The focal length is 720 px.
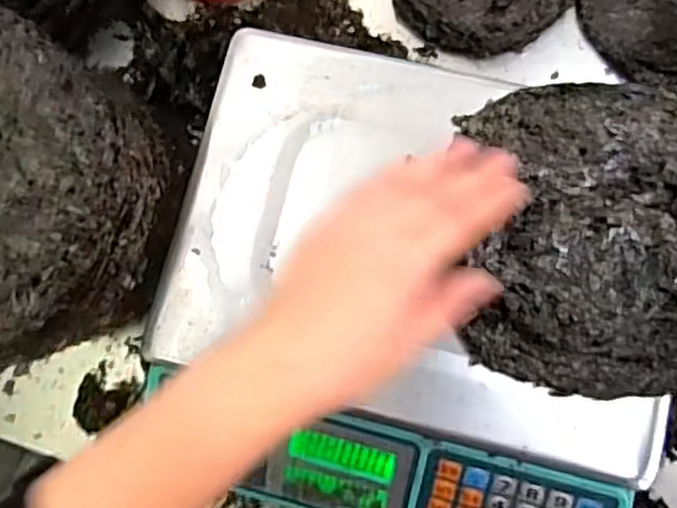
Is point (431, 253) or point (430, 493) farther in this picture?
point (430, 493)

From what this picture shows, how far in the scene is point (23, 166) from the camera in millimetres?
433

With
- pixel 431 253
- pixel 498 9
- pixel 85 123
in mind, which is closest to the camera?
pixel 431 253

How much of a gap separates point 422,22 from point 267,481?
39.9 cm

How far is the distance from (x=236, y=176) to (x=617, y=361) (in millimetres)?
267

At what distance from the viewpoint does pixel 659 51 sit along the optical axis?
1.954 feet

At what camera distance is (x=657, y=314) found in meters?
0.421

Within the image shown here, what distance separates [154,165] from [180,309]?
3.87 inches

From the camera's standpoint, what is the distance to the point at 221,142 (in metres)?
0.485

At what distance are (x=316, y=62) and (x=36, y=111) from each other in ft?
0.581

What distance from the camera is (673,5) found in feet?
1.955

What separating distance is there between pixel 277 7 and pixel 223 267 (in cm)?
30.2

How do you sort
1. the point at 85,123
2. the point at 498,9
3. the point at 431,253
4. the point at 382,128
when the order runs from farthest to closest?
1. the point at 498,9
2. the point at 382,128
3. the point at 85,123
4. the point at 431,253

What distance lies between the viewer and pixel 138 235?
0.467 meters

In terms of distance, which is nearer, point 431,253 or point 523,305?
point 431,253

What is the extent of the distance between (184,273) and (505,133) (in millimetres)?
227

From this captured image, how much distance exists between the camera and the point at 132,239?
0.462 m

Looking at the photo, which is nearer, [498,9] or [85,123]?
[85,123]

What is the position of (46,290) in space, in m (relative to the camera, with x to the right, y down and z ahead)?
(-0.168, 0.018, 0.436)

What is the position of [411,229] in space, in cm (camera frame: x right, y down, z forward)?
(3.5, -1.3, 34.1)

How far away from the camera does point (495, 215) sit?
34.9 centimetres

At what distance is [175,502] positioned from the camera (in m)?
0.313

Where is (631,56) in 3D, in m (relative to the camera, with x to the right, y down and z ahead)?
(0.261, -0.177, 0.603)
